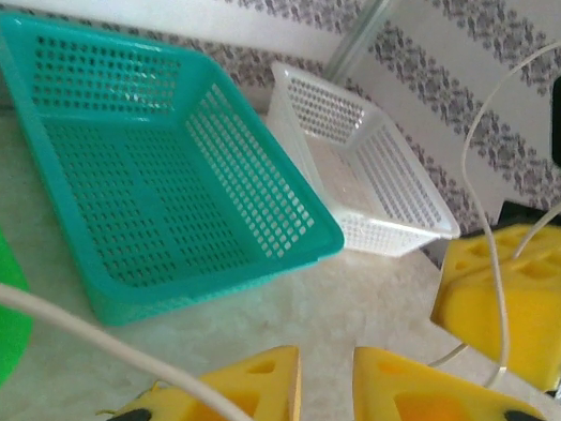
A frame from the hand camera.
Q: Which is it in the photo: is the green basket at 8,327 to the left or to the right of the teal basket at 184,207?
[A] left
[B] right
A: A
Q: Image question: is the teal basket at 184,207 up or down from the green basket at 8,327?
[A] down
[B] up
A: B
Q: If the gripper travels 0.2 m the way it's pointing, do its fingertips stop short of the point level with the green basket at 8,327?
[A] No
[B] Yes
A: A
